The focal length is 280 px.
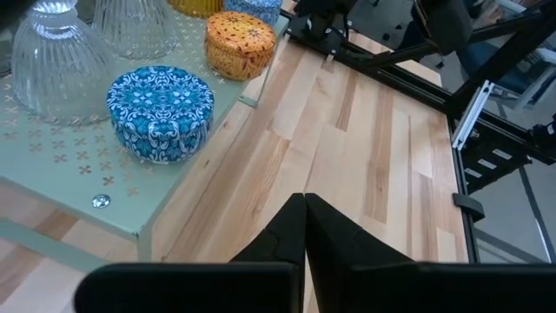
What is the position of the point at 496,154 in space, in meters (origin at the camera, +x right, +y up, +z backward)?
(0.504, 0.012, -0.646)

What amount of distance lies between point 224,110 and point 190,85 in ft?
0.15

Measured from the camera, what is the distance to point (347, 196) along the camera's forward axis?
0.43m

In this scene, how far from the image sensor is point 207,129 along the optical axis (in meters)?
0.20

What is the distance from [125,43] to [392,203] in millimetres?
414

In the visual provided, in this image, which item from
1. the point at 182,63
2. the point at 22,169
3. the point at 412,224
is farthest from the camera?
the point at 412,224

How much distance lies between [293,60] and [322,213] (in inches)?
22.62

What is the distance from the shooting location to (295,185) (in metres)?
0.41

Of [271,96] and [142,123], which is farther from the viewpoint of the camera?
[271,96]

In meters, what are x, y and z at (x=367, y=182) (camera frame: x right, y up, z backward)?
(0.143, -0.037, -0.461)

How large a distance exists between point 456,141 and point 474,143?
79 millimetres

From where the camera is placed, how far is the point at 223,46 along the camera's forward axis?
0.773 feet

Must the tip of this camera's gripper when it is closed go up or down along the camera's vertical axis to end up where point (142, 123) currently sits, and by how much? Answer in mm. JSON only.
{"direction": "up", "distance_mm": 41}

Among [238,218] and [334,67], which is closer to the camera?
[238,218]

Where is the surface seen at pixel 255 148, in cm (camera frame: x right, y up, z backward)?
(-3.6, 1.7, -43.0)

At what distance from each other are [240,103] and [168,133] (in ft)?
1.04

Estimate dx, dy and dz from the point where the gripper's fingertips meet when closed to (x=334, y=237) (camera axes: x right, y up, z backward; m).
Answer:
(0.003, 0.000, 0.040)

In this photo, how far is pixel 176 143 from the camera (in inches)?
7.04

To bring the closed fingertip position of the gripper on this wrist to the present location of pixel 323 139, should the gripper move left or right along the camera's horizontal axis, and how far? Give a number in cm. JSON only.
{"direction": "right", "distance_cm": 6.6}

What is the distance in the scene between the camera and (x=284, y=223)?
0.08 m

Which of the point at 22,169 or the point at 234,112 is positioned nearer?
the point at 22,169

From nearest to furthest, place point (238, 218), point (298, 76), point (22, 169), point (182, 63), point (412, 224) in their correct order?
point (22, 169), point (182, 63), point (238, 218), point (412, 224), point (298, 76)

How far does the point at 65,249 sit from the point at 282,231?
0.30 meters

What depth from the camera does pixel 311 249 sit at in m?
0.09

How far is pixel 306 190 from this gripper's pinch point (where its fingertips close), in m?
0.30

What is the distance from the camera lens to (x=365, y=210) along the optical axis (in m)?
0.42

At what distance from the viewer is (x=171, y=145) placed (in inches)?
7.02
